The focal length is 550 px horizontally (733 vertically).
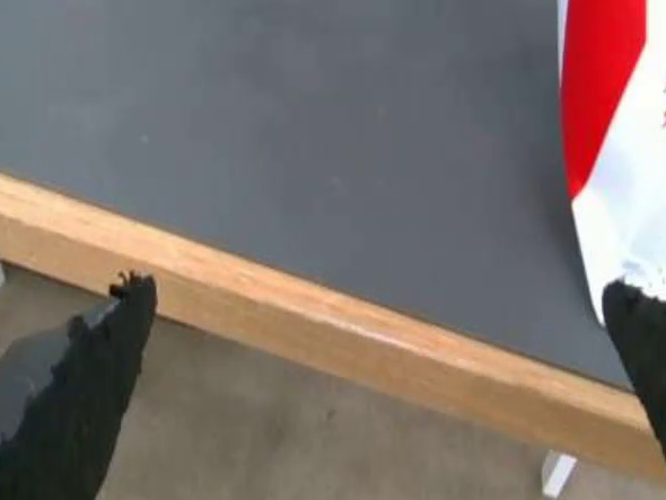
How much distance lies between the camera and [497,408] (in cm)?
23.9

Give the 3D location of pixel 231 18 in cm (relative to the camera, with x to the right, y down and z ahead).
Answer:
(-7.1, -12.3, 39.8)

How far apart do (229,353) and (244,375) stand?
0.189 feet

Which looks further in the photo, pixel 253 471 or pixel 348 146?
pixel 253 471

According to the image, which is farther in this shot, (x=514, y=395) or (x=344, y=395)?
(x=344, y=395)

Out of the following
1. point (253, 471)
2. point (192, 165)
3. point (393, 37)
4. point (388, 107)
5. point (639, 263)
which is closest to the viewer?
point (639, 263)

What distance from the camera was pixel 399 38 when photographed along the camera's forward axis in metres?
0.407

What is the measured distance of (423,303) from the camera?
0.811ft

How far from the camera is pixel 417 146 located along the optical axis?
0.323 m

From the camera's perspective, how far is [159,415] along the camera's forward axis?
1.116 metres

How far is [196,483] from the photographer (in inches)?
40.82

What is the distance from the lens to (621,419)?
227 millimetres

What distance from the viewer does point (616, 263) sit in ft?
0.767

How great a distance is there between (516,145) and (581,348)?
124 mm

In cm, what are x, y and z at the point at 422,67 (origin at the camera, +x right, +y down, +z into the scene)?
(6.2, -9.4, 38.3)

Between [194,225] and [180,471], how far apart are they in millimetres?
882

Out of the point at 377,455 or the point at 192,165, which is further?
the point at 377,455

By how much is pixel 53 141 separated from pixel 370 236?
168 mm

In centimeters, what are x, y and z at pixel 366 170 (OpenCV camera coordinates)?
(1.9, -3.2, 30.2)

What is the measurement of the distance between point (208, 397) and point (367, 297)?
98.1 centimetres

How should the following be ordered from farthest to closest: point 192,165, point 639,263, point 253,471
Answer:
point 253,471, point 192,165, point 639,263

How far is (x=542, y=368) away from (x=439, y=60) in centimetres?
21.1

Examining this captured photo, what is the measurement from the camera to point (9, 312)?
4.064 feet
